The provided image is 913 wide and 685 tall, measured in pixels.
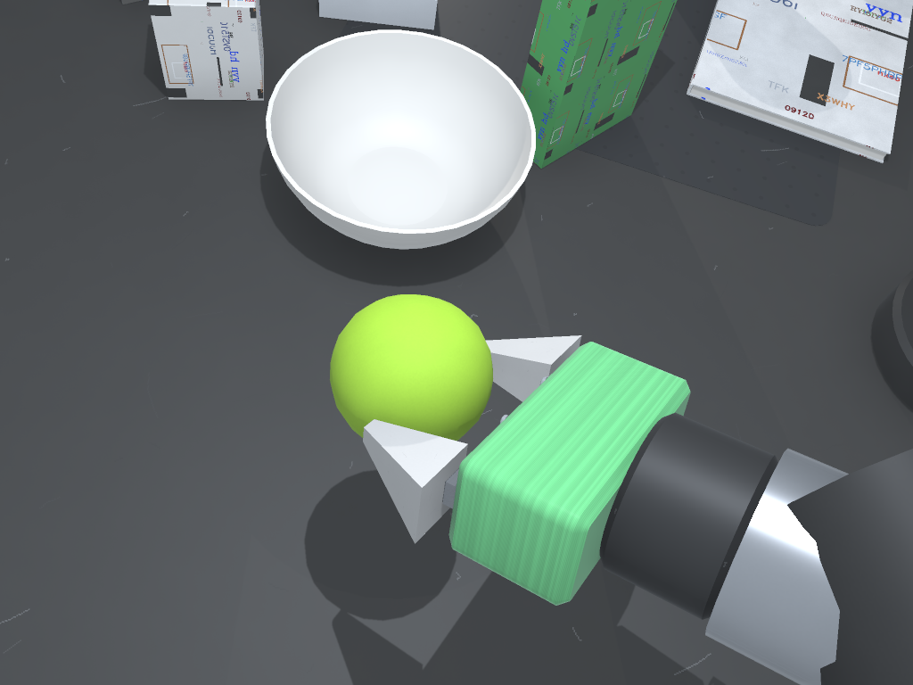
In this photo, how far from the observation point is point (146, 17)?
0.71 m

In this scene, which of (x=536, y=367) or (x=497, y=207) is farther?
(x=497, y=207)

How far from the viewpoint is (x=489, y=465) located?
12.64 inches

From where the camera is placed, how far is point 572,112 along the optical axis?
2.103ft

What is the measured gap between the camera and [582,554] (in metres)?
0.31

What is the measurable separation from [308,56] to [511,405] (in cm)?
27.3

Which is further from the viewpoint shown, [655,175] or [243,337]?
[655,175]

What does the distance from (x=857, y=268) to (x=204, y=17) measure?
494 millimetres

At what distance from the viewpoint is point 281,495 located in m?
0.53

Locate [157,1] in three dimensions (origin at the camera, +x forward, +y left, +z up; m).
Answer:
(0.595, 0.196, 0.224)

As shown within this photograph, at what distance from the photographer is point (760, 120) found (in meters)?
0.73

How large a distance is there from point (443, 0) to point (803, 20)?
0.31 metres

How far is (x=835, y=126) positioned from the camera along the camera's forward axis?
0.72 m

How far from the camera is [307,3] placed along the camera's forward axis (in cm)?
73.5

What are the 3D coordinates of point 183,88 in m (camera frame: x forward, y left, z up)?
(0.659, 0.199, 0.184)

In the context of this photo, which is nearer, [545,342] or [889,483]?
[889,483]

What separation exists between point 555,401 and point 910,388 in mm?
355
